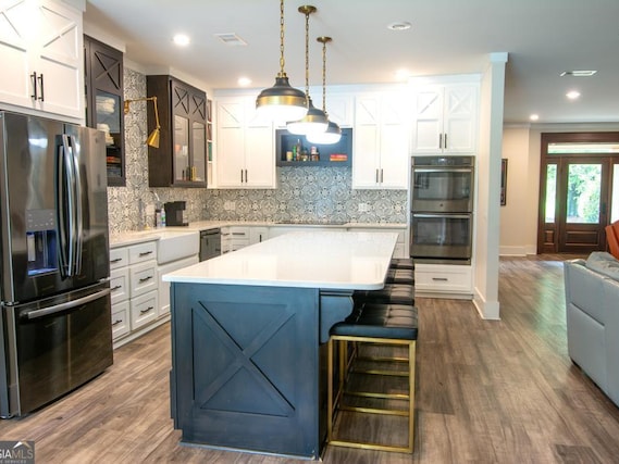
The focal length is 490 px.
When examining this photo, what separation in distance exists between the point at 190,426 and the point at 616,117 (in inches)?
370

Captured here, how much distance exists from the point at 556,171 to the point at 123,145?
8548 millimetres

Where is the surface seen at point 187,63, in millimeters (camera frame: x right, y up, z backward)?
(-1267, 1755, -5092)

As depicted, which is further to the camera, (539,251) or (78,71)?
(539,251)

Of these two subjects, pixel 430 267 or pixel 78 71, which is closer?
pixel 78 71

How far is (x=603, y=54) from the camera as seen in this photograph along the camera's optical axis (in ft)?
15.4

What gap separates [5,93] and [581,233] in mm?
10124

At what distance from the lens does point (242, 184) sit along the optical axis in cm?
639

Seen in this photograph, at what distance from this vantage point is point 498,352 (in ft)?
13.0

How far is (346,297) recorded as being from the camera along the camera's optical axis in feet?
7.51

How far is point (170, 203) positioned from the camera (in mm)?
5395

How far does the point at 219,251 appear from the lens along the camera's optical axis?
5774 mm

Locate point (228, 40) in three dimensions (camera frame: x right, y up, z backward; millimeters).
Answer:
(-712, 1694, -4326)

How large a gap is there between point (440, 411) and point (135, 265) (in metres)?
2.62

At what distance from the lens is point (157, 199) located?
5.40 m

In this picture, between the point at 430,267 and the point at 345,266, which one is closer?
the point at 345,266

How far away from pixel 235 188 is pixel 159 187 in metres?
1.44

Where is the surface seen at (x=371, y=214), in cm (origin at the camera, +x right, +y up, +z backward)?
(81, 23, -636)

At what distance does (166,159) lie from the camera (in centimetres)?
511

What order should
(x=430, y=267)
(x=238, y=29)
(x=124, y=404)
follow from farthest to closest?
(x=430, y=267), (x=238, y=29), (x=124, y=404)

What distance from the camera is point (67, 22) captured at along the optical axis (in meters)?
3.32

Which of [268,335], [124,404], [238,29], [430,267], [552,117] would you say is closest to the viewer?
[268,335]

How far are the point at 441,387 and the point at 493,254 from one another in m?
2.03
